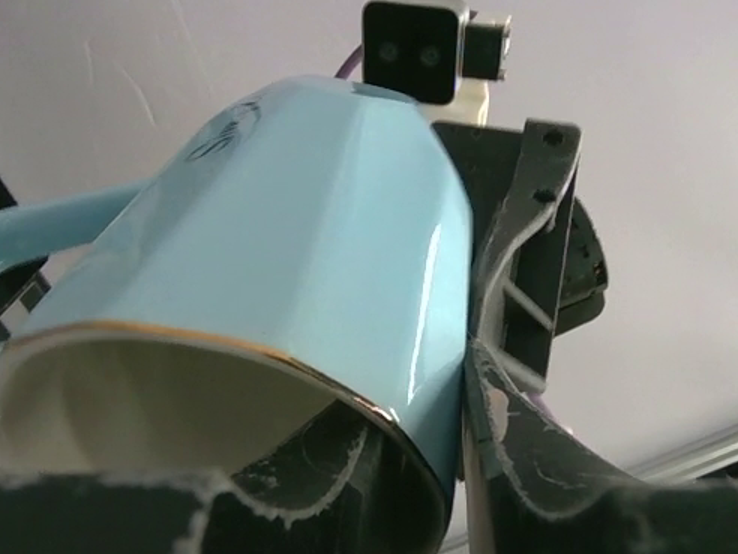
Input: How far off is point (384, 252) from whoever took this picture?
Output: 12.3 centimeters
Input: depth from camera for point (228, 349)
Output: 9.4 centimeters
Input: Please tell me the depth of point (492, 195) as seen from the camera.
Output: 23.9 centimeters
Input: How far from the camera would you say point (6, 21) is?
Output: 65.4 centimeters
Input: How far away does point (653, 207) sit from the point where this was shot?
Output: 74.0 centimeters
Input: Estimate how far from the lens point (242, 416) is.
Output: 14.6 centimeters
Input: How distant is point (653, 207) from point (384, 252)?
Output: 70.7 centimeters
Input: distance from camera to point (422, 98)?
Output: 28.1 centimeters
